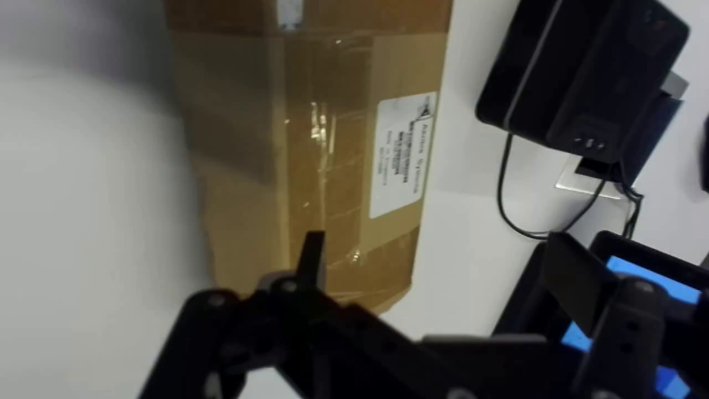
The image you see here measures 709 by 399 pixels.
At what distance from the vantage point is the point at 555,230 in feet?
1.704

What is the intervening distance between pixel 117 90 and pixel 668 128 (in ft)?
1.991

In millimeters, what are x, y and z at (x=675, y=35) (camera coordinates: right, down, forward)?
(247, -129, 315)

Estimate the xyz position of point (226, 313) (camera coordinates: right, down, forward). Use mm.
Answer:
(-33, 28, 101)

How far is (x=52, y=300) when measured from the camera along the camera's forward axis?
0.262 meters

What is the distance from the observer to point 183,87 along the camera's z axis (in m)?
0.223

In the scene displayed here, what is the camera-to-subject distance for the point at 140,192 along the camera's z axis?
0.837ft

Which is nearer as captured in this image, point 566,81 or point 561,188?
point 566,81

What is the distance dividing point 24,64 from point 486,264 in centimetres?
45.0

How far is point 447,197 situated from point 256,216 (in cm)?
21.8

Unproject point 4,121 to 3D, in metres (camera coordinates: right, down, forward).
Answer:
(-0.179, -0.041, 0.207)

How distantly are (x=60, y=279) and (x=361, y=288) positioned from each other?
0.195 meters

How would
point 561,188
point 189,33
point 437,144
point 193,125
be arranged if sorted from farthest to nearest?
point 561,188
point 437,144
point 193,125
point 189,33

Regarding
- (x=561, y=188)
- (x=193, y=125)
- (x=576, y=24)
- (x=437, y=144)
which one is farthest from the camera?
(x=561, y=188)

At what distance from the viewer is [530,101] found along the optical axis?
1.039 feet

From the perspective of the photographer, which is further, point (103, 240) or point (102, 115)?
point (103, 240)

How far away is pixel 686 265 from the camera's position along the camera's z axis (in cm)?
44.8

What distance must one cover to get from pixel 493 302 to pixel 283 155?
1.387 ft

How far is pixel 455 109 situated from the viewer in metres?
0.349

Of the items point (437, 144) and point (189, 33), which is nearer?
point (189, 33)

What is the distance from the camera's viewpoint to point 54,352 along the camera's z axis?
0.280 metres

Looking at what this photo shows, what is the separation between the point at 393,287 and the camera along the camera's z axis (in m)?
0.317

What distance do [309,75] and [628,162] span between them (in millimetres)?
479
